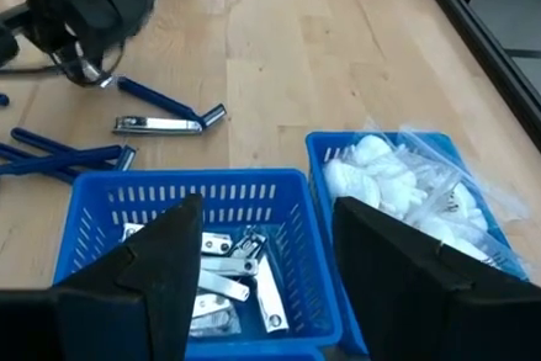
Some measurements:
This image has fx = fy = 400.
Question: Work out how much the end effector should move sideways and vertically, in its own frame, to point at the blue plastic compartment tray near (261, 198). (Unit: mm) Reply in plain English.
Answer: Go 15 millimetres to the right and 83 millimetres down.

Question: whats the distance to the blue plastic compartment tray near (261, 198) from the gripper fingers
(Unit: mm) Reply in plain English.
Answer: About 177 millimetres straight-line.

